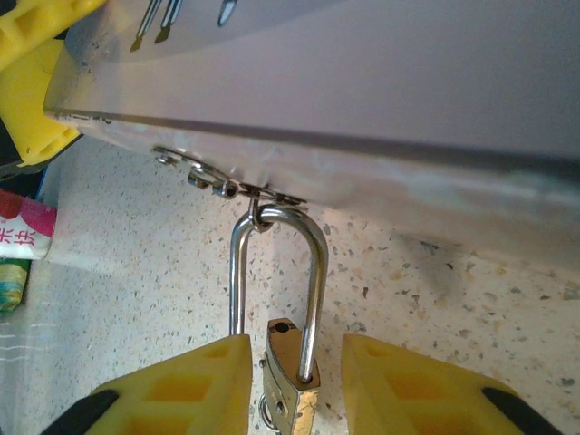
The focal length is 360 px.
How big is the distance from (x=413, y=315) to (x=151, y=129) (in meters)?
0.09

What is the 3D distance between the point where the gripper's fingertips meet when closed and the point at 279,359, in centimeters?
2.5

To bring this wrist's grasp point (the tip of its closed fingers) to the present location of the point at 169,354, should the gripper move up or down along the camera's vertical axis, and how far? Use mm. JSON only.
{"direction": "down", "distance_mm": 37}

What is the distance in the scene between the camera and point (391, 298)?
0.374ft

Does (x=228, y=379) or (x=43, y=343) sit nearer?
(x=228, y=379)

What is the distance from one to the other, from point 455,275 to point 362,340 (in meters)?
0.04

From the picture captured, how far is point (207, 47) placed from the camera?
58mm

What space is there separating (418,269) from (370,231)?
0.073 feet

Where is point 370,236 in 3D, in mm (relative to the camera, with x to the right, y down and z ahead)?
(28, 6, 125)

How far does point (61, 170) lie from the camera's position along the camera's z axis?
453 mm

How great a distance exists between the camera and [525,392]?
85 mm

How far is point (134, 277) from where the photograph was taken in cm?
23.8

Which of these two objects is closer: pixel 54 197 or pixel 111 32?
pixel 111 32

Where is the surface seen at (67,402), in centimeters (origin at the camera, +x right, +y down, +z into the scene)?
(-16.8, 13.7, 26.4)

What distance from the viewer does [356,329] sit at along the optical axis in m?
0.12

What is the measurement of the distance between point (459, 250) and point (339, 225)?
45 millimetres

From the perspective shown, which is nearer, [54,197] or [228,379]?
[228,379]

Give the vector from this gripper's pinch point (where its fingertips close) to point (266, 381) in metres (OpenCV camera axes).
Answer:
(-0.010, 0.021, 0.030)

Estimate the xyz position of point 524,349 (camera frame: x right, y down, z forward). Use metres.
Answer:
(0.058, 0.032, 0.087)

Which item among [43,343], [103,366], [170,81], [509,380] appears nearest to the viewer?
[170,81]

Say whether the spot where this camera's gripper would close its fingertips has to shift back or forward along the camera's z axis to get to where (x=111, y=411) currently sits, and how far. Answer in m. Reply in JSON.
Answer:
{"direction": "back", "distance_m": 0.035}

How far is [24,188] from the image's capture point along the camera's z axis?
1.785 ft

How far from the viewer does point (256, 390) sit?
0.14m

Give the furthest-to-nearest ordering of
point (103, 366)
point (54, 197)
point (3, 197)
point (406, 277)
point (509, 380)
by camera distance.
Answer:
1. point (54, 197)
2. point (3, 197)
3. point (103, 366)
4. point (406, 277)
5. point (509, 380)

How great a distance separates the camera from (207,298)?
0.18 metres
